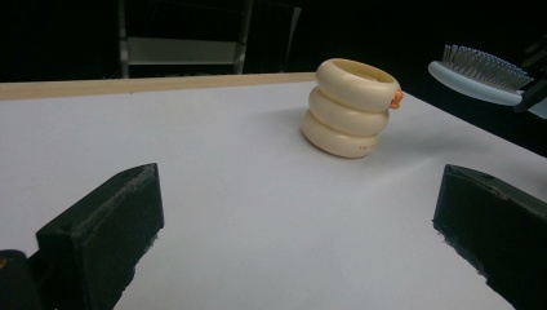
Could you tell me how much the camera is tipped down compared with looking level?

33°

